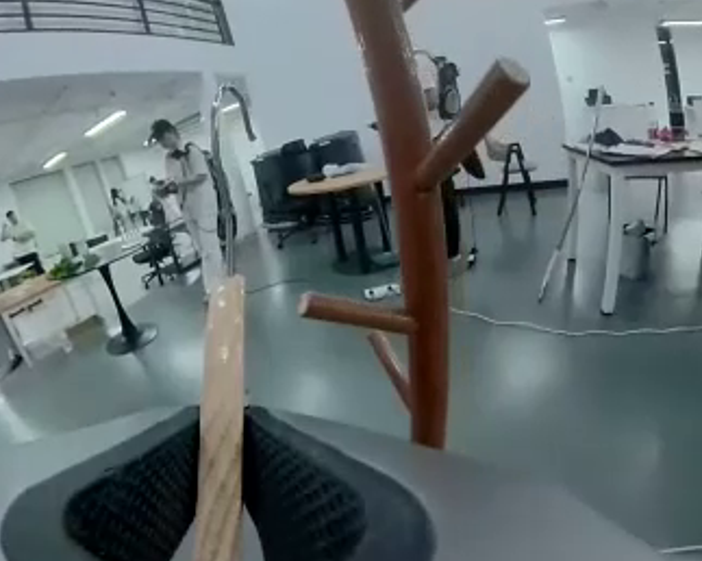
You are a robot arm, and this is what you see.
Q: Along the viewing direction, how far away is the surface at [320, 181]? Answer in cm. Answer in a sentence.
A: The range from the camera to the surface at [320, 181] is 272 cm.
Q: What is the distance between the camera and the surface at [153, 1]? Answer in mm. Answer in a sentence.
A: The estimated depth of the surface at [153, 1] from the camera is 2907 mm.
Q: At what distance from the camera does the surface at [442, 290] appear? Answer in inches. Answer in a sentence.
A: The distance from the camera to the surface at [442, 290] is 10 in.
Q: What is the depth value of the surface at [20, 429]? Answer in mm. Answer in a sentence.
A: From the viewpoint of this photo, the surface at [20, 429] is 1349 mm away.
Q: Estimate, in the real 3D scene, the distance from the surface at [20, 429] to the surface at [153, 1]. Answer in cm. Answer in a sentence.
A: The distance separating the surface at [20, 429] and the surface at [153, 1] is roughly 510 cm.
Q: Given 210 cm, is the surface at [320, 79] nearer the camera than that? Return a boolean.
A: false
